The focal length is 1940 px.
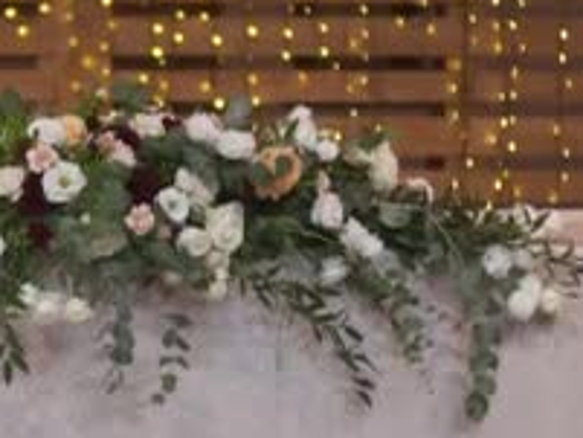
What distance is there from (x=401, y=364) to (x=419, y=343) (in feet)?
0.26

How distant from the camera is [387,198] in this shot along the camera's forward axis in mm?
2626

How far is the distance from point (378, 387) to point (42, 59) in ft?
13.5

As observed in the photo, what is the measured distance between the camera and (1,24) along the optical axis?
6.49 meters

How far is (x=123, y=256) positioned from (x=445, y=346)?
1.55 feet

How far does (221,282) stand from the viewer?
8.01 feet

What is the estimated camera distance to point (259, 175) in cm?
250

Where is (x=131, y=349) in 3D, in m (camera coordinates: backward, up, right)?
(-2.46, -0.17, -0.20)

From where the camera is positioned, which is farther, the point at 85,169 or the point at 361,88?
the point at 361,88

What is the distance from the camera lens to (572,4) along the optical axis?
6776mm

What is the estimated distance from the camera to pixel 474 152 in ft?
22.2

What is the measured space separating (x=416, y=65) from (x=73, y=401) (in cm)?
446

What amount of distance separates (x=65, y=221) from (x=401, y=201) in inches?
18.7

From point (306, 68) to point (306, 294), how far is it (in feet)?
14.4

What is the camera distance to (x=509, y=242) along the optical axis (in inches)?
103

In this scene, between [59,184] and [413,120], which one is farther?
[413,120]

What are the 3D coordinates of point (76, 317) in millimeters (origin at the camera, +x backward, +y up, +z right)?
(-2384, -122, -264)

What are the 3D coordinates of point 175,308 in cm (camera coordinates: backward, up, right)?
(-256, -12, -15)

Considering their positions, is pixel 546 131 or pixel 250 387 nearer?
pixel 250 387

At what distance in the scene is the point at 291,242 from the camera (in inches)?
99.9

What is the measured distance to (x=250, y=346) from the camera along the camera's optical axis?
2594mm
